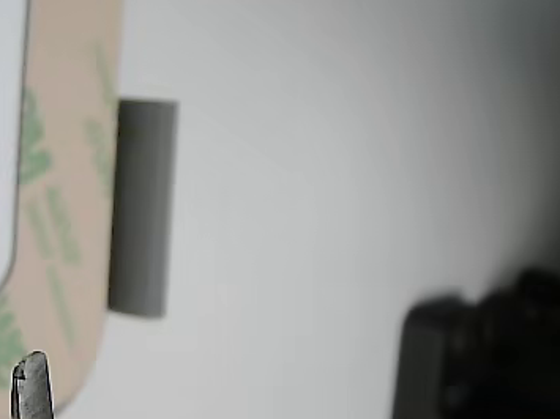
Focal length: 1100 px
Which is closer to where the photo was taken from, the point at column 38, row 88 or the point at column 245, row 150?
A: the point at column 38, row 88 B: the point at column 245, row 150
A
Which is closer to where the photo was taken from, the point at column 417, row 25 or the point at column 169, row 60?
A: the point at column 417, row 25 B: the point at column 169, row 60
B
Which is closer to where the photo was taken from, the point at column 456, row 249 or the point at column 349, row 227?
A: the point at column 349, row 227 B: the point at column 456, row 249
A
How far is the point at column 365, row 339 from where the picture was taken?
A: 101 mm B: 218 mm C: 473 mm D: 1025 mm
C
